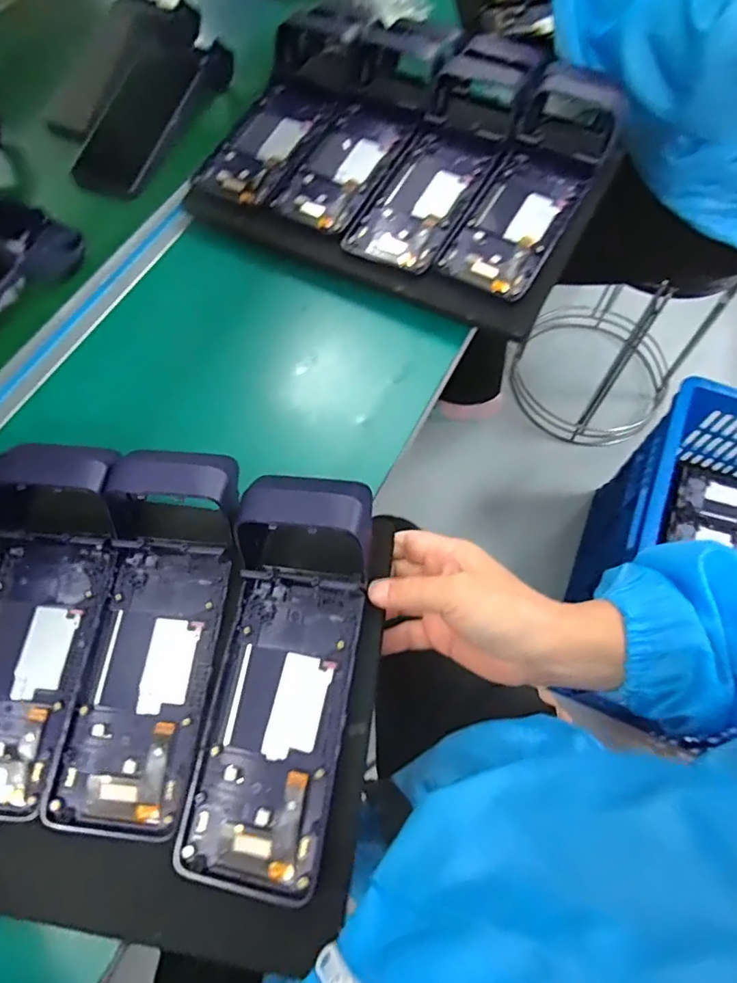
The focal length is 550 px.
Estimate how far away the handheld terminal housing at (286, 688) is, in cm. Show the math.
Edges: (316, 480), (246, 887)
Physical span ≈ 24.5 cm
Span in pixels = √((316 − 246)² + (887 − 480)²) = 413 px
Distance = focal length × physical span ÷ span in pixels = 550 × 24.5 ÷ 413 = 32.6 cm
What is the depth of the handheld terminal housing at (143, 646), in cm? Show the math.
Edges: (185, 454), (113, 833)
Physical span ≈ 23.5 cm
Span in pixels = √((185 − 113)² + (833 − 454)²) = 386 px
Distance = focal length × physical span ÷ span in pixels = 550 × 23.5 ÷ 386 = 33.5 cm
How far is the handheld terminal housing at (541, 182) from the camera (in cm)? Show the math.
Edges: (598, 80), (479, 290)
Physical span ≈ 21.1 cm
Span in pixels = √((598 − 479)² + (290 − 80)²) = 241 px
Distance = focal length × physical span ÷ span in pixels = 550 × 21.1 ÷ 241 = 48.2 cm
